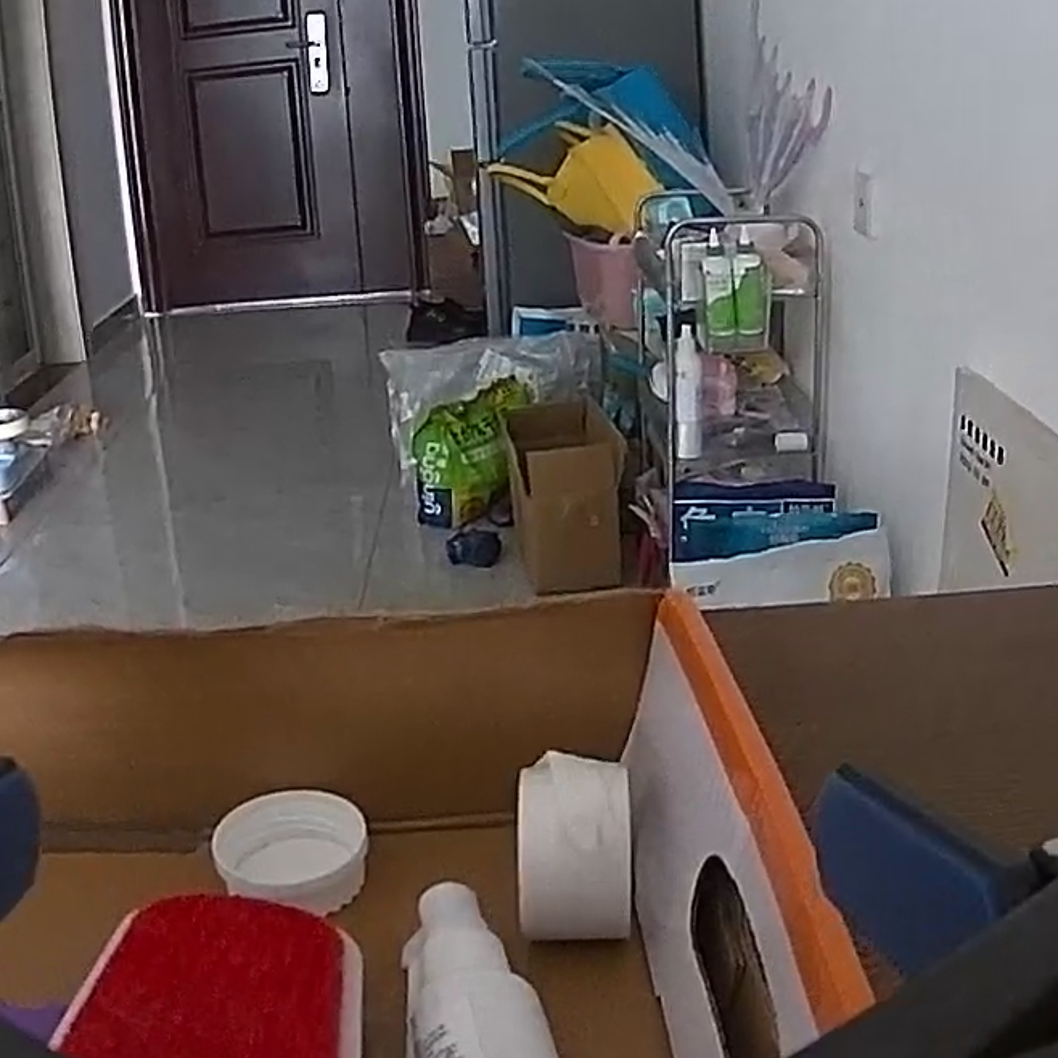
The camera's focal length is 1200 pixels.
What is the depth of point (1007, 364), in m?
1.169
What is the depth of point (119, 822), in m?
0.330
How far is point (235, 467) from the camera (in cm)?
302.5
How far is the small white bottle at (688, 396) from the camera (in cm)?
192.0
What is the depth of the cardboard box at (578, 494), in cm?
214.0
